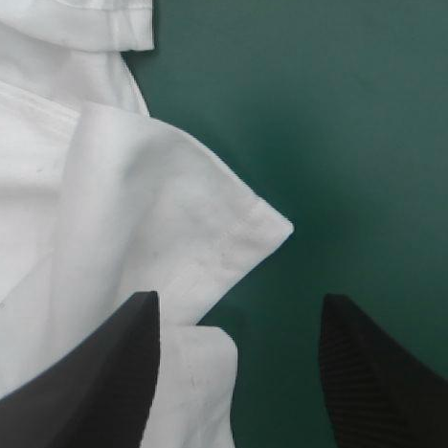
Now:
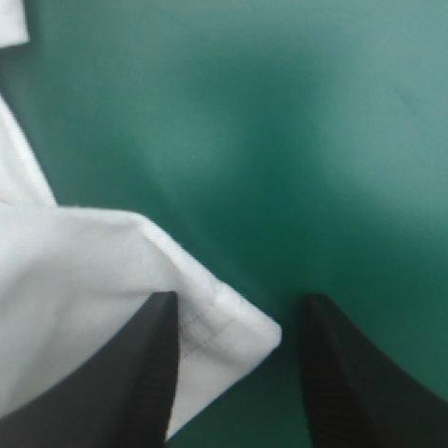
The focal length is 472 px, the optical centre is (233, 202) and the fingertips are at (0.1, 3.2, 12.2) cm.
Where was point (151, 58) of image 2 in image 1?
[220, 61]
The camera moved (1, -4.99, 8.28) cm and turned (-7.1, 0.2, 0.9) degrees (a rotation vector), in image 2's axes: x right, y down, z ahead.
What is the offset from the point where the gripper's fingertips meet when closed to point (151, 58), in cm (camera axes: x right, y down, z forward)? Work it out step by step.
Match in image 1: (220, 61)
Lens distortion: small
Corrected for the turn = (220, 61) rotated by (7.1, -0.2, -0.9) degrees = (215, -5)
Shift in x = 215 - 151 = 64 px
Pixels from centre = 215 - 233 = -18 px
Depth = (focal length × move right - pixels from centre × move ahead) / shift = (472 × 1 - (-18) × 8.28) / 64 = (472 - (-149.04)) / 64 = 621.04 / 64 = 9.7 cm
Right of the camera = (x - centre x) × depth / focal length = (151 - 233) × 9.7 / 472 = -1.7 cm
Down from the camera = (y - centre y) × depth / focal length = (58 - 202) × 9.7 / 472 = -3.0 cm
From the fingertips = (right, down, depth) - fingertips = (-1.7, -3.0, 9.7) - (0.1, 3.2, 12.2) = (-1.8, -6.2, -2.5) cm
Would closing now pinch that exact spot? no
